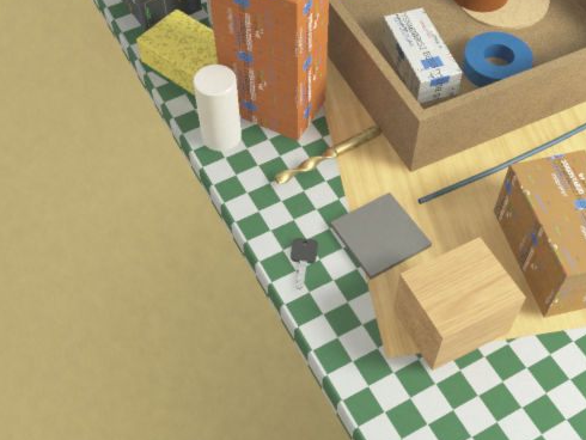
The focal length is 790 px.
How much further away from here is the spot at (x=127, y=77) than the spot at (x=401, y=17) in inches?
38.6
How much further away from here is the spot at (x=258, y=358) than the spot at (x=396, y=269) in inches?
28.5
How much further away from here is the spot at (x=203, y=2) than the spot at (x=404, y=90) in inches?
7.0
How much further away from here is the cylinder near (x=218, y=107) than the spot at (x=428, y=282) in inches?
3.8
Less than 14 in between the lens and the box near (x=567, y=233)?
Nope.
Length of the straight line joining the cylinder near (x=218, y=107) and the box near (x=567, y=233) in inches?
12.6
